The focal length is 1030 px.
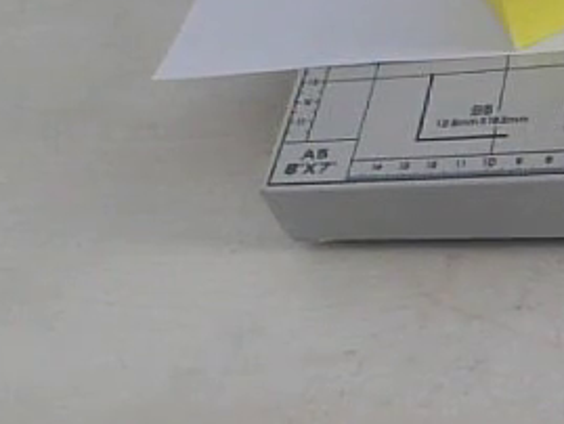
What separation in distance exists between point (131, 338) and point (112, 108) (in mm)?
137

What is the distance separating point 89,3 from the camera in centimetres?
56.1

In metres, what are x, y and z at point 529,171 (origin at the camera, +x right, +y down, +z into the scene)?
(0.080, -0.013, 0.329)

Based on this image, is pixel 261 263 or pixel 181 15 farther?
pixel 181 15

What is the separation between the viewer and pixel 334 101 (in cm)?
38.5

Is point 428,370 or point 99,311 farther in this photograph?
point 99,311

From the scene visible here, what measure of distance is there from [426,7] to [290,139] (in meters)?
0.077

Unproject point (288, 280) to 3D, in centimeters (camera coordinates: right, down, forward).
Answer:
(0.2, 2.6, 39.0)

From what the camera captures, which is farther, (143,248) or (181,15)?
(181,15)

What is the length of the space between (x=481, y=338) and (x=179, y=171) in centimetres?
16.8

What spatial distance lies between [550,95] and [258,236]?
0.129 meters

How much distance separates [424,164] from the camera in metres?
0.348

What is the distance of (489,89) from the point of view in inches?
14.12

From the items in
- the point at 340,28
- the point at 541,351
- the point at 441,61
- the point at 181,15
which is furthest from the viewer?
the point at 181,15

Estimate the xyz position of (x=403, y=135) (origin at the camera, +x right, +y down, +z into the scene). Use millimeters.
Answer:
(42, -27, 360)

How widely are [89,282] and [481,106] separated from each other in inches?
6.91

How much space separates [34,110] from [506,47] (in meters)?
0.248

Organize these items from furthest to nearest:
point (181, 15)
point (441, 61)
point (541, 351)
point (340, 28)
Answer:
point (181, 15) → point (340, 28) → point (441, 61) → point (541, 351)

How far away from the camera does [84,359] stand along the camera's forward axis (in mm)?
404

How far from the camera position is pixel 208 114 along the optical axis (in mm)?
469

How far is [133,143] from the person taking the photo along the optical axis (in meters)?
0.475

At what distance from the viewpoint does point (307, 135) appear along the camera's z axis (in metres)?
0.379

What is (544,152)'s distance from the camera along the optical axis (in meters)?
0.331
